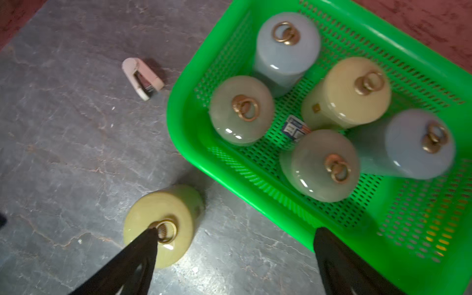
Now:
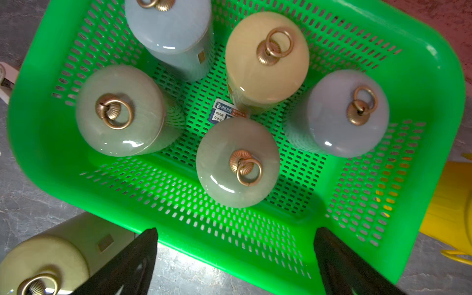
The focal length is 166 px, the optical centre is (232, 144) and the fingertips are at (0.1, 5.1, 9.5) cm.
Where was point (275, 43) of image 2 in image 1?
[369, 81]
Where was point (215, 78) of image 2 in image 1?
[291, 98]
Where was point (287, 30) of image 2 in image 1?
[379, 72]
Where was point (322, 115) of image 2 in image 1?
[397, 140]
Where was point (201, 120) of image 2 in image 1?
[275, 130]
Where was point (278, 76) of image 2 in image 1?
[368, 104]
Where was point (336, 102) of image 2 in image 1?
[412, 131]
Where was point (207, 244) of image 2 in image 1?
[289, 217]
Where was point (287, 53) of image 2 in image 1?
[378, 89]
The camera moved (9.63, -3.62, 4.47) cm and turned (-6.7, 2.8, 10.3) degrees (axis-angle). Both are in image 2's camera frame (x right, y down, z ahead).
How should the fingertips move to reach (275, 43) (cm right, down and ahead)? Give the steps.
Same point in image 1: (369, 81)
Lens distortion: small
Without the rotation = (369, 81) rotated by (6.7, -2.8, -10.3) degrees = (348, 37)
Shift in x = 348 - 275 = 73 px
Pixels from centre = 348 - 232 = 116 px
Depth = (focal length * move right - pixels from centre * move ahead) / shift = (166 * 9.63 - 116 * 4.47) / 73 = (1598.58 - 518.52) / 73 = 1080.06 / 73 = 14.8 cm
Right of the camera ≈ 3.8 cm
Down from the camera ≈ -8.4 cm
From the fingertips = (right, down, depth) - fingertips = (3.8, -8.4, 14.8) - (0.1, 5.1, 9.5) = (3.7, -13.5, 5.3) cm
Between the fingers? no
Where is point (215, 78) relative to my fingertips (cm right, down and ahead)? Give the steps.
Same point in image 1: (291, 98)
Lens distortion: small
Without the rotation = (291, 98) rotated by (6.7, -2.8, -10.3) degrees = (273, 68)
Shift in x = 273 - 215 = 58 px
Pixels from centre = 273 - 232 = 41 px
Depth = (focal length * move right - pixels from centre * move ahead) / shift = (166 * 9.63 - 41 * 4.47) / 58 = (1598.58 - 183.27) / 58 = 1415.31 / 58 = 24.4 cm
Right of the camera ≈ -2.6 cm
Down from the camera ≈ -9.1 cm
From the fingertips = (right, down, depth) - fingertips = (-2.6, -9.1, 24.4) - (0.1, 5.1, 9.5) = (-2.7, -14.2, 14.9) cm
Between the fingers? no
